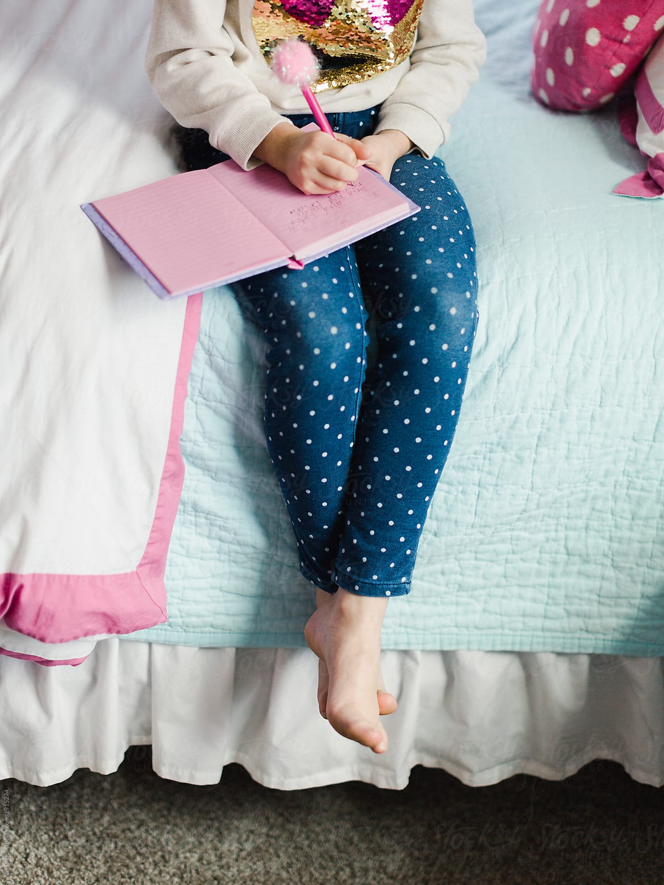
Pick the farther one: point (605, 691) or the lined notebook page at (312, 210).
point (605, 691)

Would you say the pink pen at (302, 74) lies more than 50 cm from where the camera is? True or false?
true

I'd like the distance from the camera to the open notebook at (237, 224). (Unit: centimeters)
~106.5 cm

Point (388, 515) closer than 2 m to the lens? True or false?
true

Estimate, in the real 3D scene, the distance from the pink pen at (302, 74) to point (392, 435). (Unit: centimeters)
~33.7 cm

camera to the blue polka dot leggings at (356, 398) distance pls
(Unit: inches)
~43.2 in

